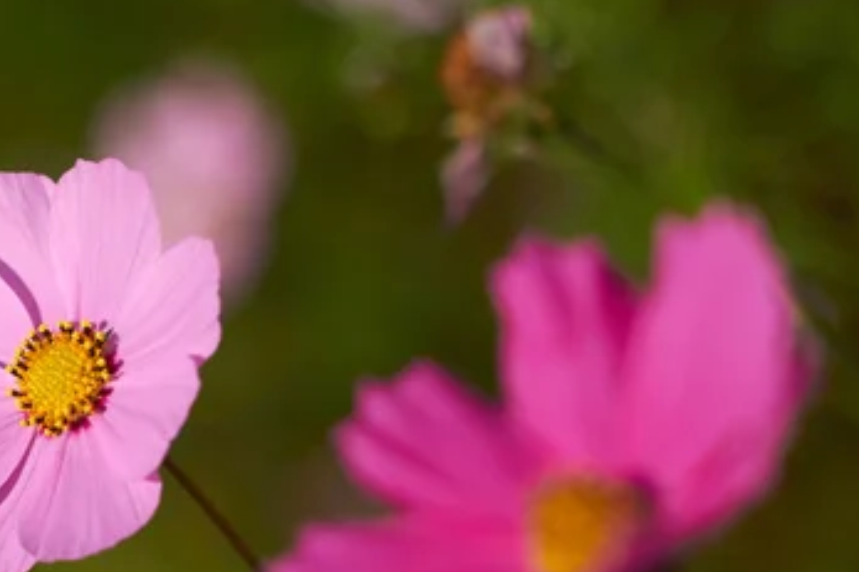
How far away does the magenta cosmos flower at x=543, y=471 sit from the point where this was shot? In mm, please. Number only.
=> 336
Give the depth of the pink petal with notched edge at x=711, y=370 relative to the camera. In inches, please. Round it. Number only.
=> 12
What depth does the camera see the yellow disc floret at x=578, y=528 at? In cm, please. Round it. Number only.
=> 32
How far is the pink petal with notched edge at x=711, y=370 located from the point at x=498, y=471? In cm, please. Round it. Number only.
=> 4
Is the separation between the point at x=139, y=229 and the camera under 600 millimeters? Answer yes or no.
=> yes
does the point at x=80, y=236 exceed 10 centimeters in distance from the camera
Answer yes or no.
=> yes
